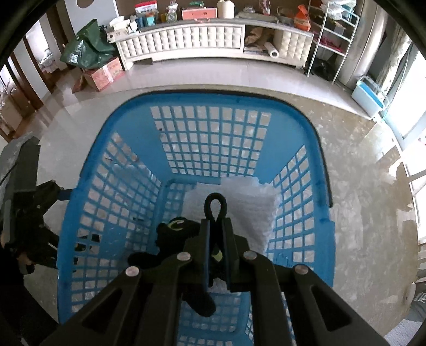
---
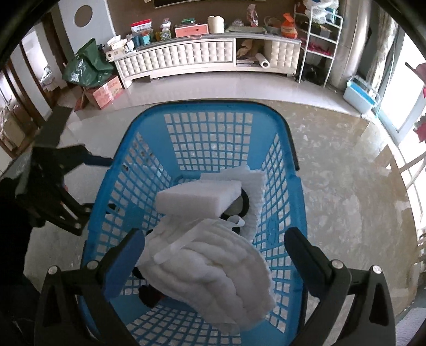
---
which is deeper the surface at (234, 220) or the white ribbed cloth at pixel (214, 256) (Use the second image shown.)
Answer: surface at (234, 220)
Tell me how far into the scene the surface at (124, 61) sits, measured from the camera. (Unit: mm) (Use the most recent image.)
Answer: 1109
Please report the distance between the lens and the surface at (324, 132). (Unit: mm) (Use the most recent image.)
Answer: 320
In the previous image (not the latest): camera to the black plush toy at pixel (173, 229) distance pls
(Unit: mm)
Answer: 134
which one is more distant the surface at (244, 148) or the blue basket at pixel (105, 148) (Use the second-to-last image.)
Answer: surface at (244, 148)
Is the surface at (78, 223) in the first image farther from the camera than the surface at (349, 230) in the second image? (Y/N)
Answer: N
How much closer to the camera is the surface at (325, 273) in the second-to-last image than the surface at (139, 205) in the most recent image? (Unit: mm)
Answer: 124
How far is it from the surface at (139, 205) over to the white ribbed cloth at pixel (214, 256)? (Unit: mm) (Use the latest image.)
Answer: 112
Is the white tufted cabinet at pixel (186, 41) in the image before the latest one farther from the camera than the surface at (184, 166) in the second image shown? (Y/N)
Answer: Y
